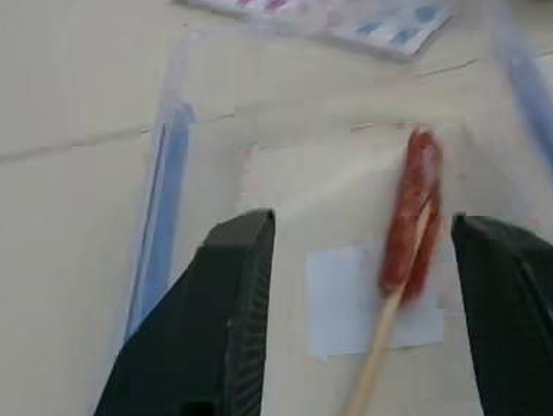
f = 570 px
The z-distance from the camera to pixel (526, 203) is 22.3 centimetres.
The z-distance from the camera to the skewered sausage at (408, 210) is 23.2 centimetres.
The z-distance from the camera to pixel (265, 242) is 9.3 centimetres.
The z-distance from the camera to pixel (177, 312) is 6.9 centimetres.
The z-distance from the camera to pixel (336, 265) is 22.9 centimetres.
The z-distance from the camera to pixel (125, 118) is 32.8 centimetres.
